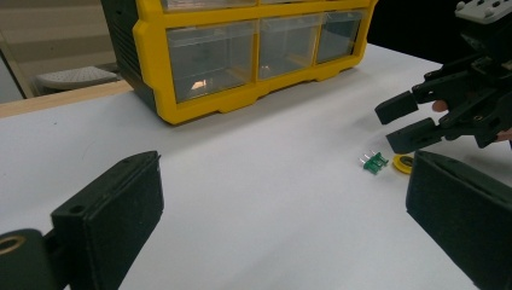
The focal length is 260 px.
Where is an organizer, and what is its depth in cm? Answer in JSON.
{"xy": [211, 52], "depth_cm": 29.9}
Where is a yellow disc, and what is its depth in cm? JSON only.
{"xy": [402, 160], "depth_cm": 26.8}
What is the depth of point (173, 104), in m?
0.282
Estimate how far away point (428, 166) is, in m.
0.078
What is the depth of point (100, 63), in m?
1.180
